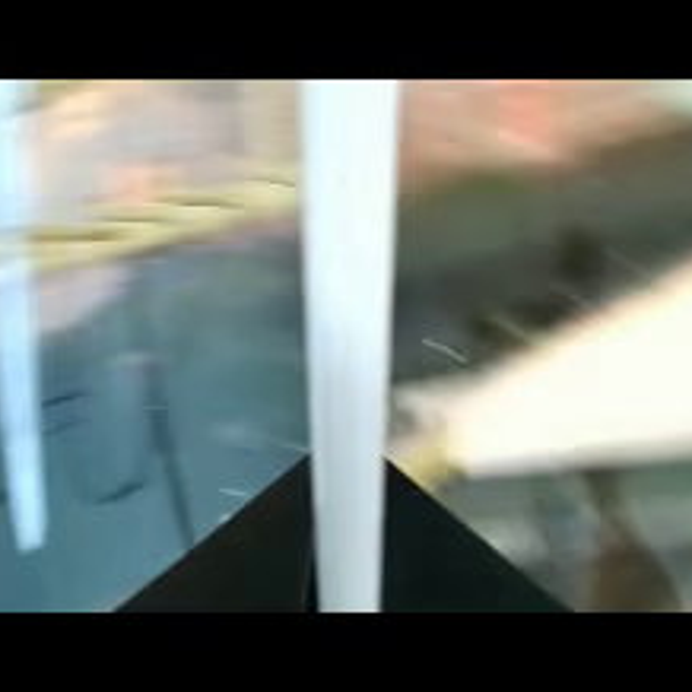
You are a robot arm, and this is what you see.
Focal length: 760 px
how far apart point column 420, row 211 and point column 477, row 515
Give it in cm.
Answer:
16.1 cm
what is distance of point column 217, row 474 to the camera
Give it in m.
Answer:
0.445 m
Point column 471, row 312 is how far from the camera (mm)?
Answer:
392 mm
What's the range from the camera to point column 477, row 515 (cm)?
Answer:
40.1 cm
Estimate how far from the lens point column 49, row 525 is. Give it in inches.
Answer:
19.1 in
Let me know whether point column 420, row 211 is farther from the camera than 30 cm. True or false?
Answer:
true
